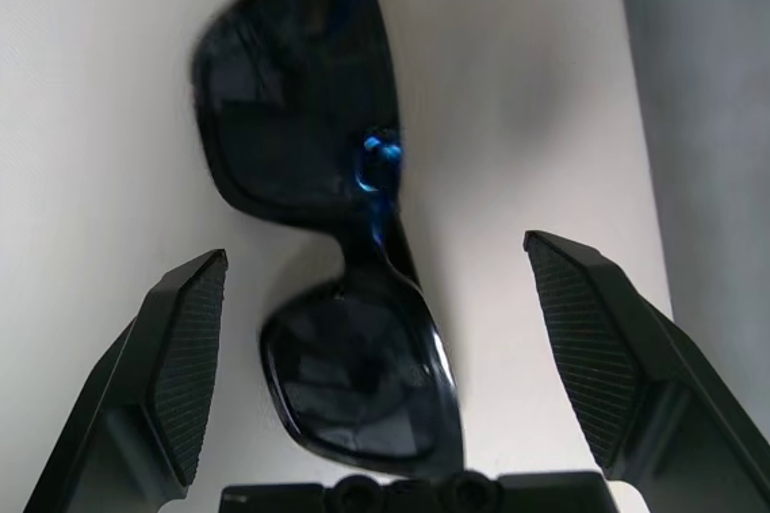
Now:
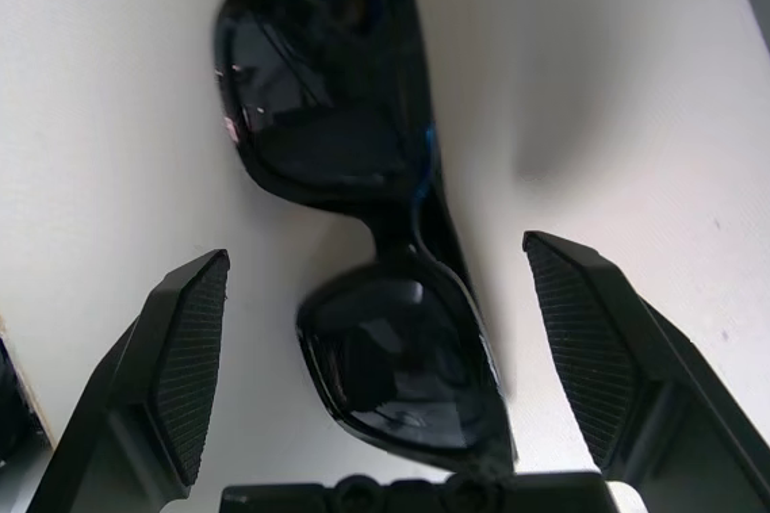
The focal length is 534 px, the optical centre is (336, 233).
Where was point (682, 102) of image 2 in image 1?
[603, 224]
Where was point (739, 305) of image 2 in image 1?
hidden
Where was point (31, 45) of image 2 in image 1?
[39, 13]
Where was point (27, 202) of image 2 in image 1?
out of view
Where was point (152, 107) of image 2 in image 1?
[150, 108]
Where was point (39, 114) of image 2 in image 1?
[25, 82]
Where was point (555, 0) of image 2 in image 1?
[528, 117]
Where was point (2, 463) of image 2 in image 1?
out of view
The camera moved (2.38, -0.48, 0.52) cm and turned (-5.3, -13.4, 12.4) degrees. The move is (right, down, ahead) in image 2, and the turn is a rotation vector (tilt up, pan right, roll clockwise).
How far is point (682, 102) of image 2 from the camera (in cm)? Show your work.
In image 1: (603, 224)
Lens distortion: small
With the camera's turn undone = (603, 224) rotated by (5.3, 13.4, -12.4) degrees = (771, 86)
Shift in x = 771 − 682 = 89 px
Pixels from centre = 771 − 336 = 435 px
Depth = (focal length × move right − pixels from centre × move ahead) / shift = (534 × 2.38 − 435 × 0.52) / 89 = (1270.92 − 226.2) / 89 = 1044.72 / 89 = 11.7 cm
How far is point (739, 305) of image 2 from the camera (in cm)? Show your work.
In image 1: hidden, so can't triangulate
Depth by eye ≈ 13.0 cm
